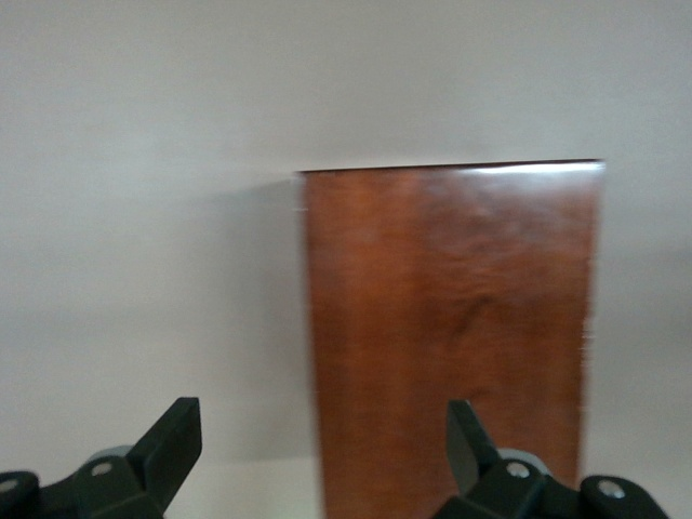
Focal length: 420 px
Operator: Work out how far pixel [541, 217] is from the camera's viewpoint. Answer in cm.
Robot: 36.1 centimetres
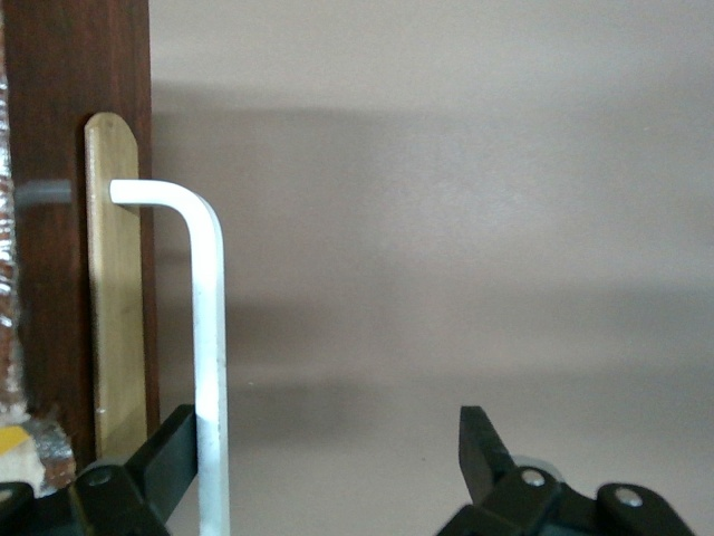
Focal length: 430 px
Operator: Work out how far pixel [118, 232] is from the camera's viewpoint. Answer in cm.
Robot: 14.3 centimetres
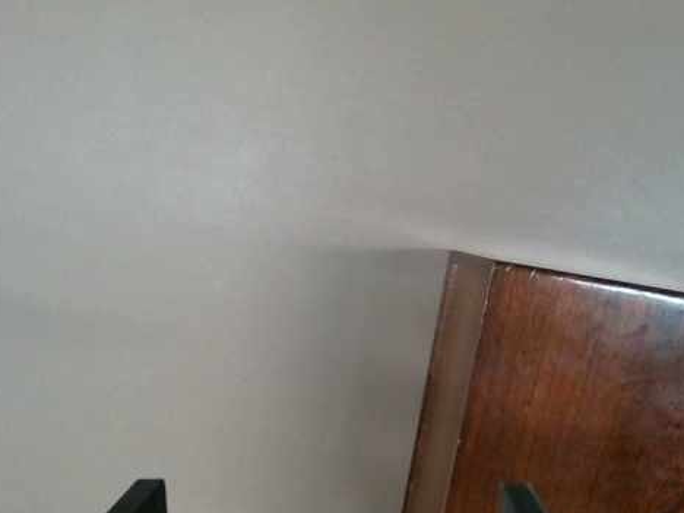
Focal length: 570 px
Operator: Work out how far pixel [551, 469] is from the camera's viewpoint. Answer in cm.
Robot: 33.7 centimetres
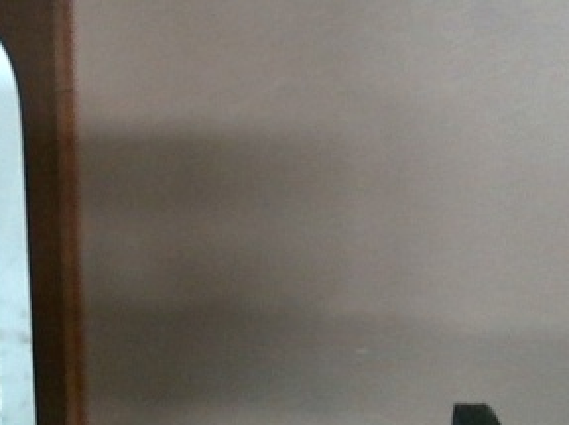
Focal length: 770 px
Operator: Work out how far pixel [132, 302] is from the camera's viewpoint. Answer in cm.
Robot: 29.1 centimetres
